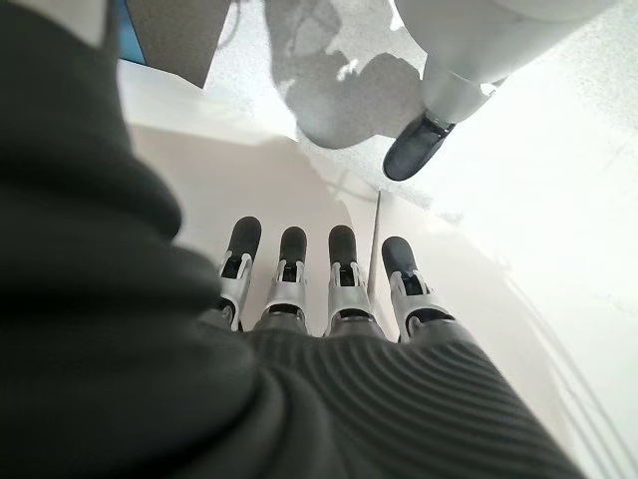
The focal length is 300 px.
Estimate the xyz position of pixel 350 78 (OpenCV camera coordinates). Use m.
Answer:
(0.097, -0.279, 0.508)

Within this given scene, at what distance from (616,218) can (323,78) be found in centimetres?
51.6

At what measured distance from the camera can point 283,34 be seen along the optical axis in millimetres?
517

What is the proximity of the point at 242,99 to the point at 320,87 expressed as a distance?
0.152 m

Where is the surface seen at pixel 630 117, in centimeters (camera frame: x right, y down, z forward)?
(48.1, -17.7, 40.6)

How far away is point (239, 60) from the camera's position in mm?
551

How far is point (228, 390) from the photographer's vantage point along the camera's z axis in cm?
5.2

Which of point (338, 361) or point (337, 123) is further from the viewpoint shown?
point (337, 123)

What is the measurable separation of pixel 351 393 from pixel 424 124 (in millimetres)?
531

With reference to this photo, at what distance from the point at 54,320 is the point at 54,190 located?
0.021m

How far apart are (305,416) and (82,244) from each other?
0.048 m

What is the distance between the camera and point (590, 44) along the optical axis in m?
0.397

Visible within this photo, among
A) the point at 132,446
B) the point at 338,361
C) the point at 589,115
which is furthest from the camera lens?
the point at 589,115

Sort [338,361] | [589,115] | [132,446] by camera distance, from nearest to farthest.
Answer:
[132,446] → [338,361] → [589,115]

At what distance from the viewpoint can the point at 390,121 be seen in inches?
20.04

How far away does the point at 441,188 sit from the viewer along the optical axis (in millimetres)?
515

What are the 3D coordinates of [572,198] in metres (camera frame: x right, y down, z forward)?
(0.436, -0.068, 0.460)

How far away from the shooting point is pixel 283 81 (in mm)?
541

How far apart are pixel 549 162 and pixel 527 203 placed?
0.220 feet

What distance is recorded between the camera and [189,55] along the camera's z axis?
564mm

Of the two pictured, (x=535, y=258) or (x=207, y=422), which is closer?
(x=207, y=422)

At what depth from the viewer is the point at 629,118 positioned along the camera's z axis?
0.407 metres

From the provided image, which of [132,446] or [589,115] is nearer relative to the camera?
[132,446]
